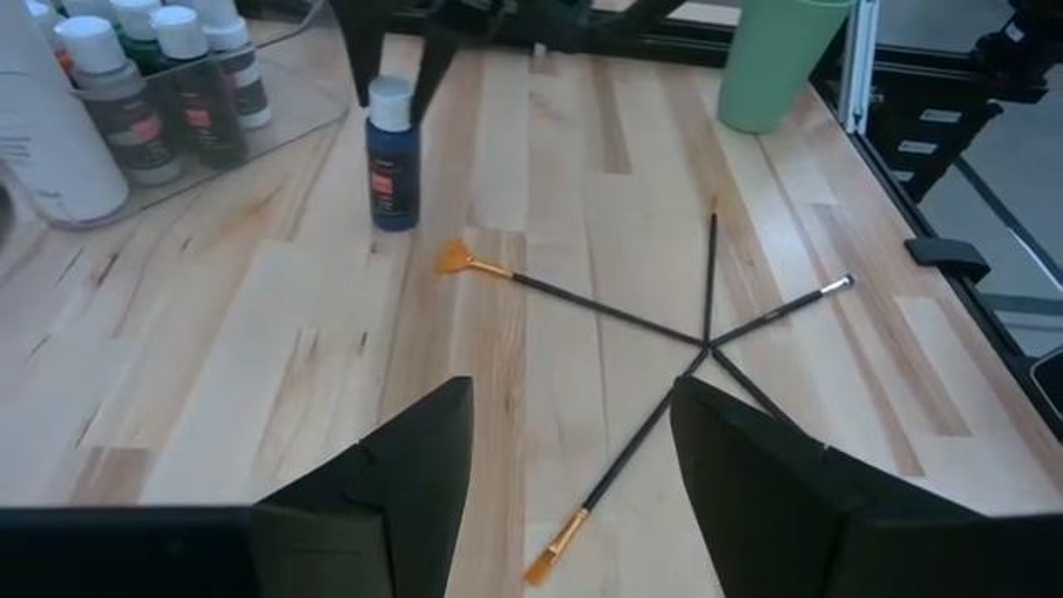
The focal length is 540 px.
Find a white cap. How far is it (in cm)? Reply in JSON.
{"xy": [389, 88], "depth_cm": 30.1}
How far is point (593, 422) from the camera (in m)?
0.292
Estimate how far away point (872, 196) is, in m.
0.466
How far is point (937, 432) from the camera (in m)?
0.312
